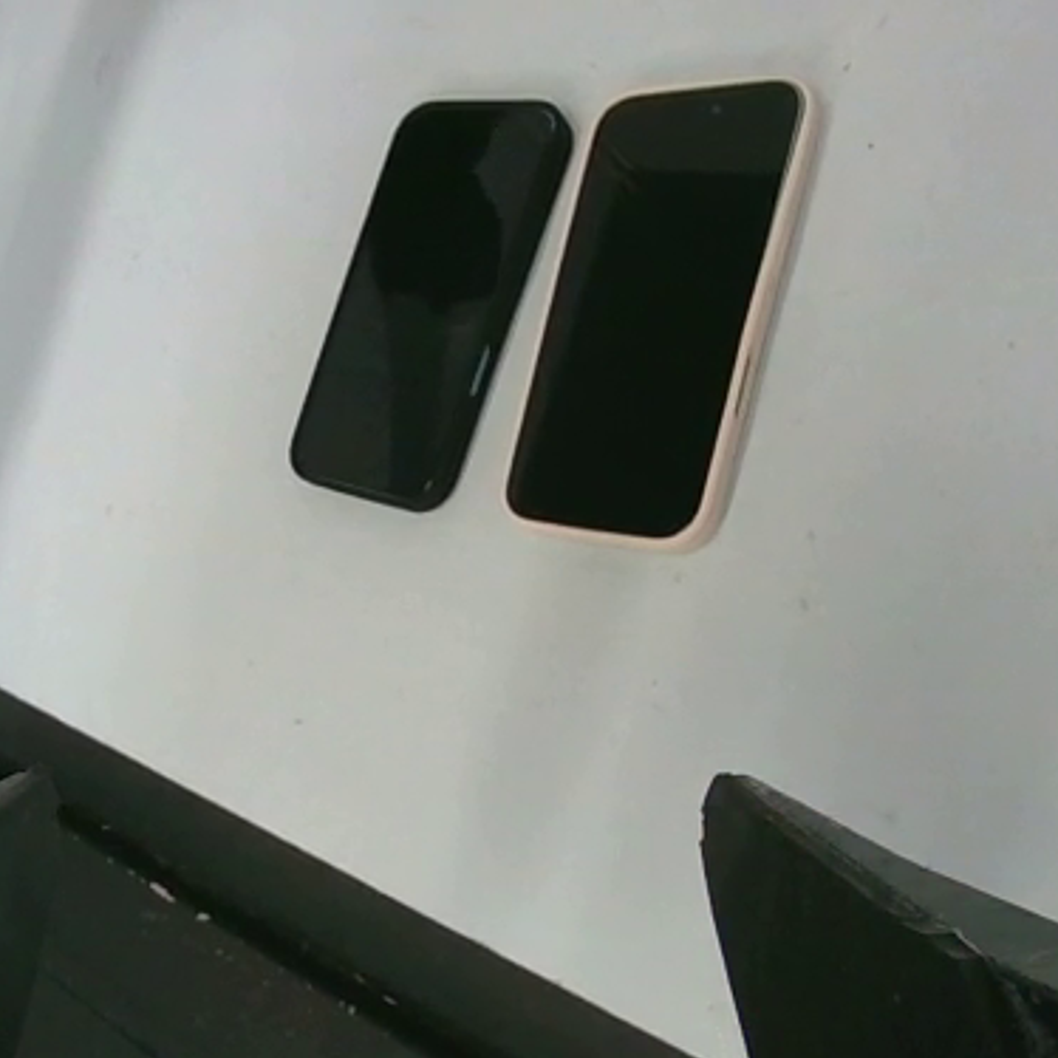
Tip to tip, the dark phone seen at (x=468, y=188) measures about 0.149 metres.
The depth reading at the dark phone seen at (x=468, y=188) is 0.396 metres.
